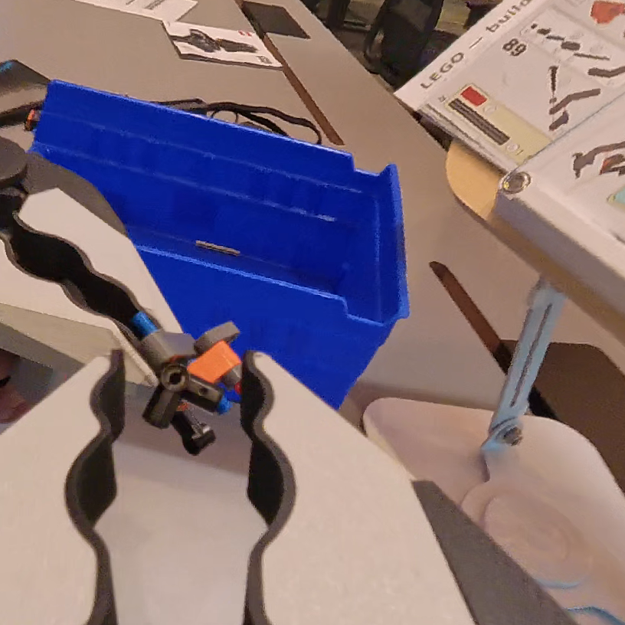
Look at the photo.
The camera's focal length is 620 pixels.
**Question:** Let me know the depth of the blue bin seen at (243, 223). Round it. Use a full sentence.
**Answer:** The camera's distance to the blue bin seen at (243, 223) comes out to 54 centimetres.

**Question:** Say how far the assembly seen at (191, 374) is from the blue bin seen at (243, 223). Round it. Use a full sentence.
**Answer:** The straight-line distance between the assembly seen at (191, 374) and the blue bin seen at (243, 223) is 39 centimetres.

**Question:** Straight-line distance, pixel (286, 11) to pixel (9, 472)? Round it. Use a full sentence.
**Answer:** The actual distance between pixel (286, 11) and pixel (9, 472) is close to 157 centimetres.

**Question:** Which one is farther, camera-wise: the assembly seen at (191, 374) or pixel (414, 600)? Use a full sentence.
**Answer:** Between pixel (414, 600) and the assembly seen at (191, 374), the one that lies farther from the camera is the assembly seen at (191, 374).

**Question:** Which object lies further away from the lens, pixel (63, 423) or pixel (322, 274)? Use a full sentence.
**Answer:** Of pixel (63, 423) and pixel (322, 274), the camera is farther from pixel (322, 274).

